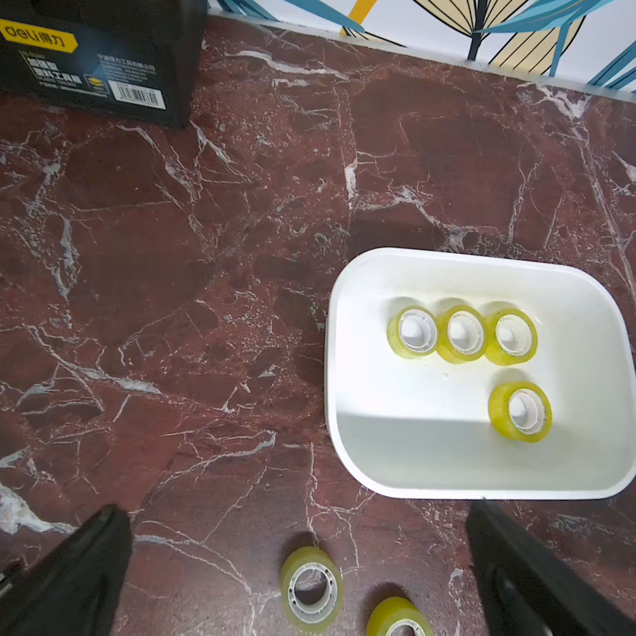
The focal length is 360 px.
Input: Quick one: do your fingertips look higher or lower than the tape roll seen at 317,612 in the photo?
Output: higher
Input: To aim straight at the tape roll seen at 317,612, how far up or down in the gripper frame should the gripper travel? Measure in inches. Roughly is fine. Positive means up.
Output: -8
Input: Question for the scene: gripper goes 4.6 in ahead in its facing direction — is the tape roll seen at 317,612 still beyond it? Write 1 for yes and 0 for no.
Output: 0
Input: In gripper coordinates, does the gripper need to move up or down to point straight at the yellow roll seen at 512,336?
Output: down
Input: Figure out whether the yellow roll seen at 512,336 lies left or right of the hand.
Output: right
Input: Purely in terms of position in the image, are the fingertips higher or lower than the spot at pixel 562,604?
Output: higher
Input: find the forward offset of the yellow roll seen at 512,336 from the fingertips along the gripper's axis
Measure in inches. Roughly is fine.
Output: 9
